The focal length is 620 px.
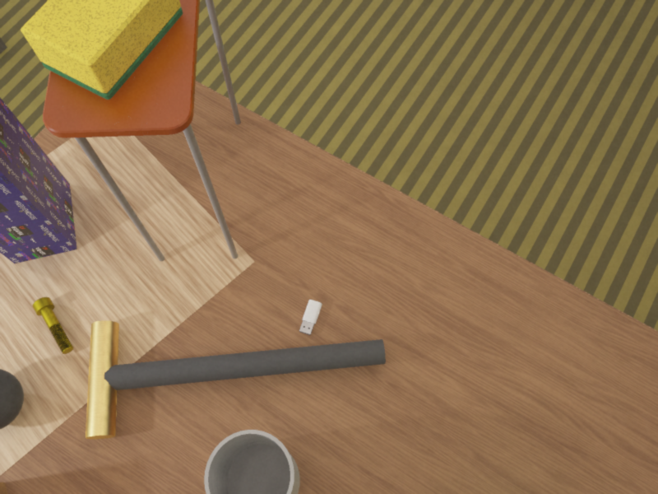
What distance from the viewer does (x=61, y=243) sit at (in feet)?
2.140

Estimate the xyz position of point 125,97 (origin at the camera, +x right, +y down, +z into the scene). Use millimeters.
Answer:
(-137, -100, 417)

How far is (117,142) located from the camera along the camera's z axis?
727 millimetres

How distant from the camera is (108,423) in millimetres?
583

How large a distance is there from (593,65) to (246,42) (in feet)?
3.512

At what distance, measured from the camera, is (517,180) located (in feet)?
5.728

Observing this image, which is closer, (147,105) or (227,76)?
(147,105)

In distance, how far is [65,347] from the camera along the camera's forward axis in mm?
619

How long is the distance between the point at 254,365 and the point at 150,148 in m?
0.294

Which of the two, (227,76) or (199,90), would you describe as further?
(199,90)

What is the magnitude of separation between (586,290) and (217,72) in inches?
48.38

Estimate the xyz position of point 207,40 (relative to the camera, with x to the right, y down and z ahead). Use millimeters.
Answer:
(-379, -643, 1937)

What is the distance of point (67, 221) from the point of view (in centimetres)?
66.1

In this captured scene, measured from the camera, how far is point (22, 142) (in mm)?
584

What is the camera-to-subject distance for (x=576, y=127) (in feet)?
5.952

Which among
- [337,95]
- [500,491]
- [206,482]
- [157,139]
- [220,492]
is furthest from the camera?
[337,95]

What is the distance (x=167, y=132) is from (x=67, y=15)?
94 mm
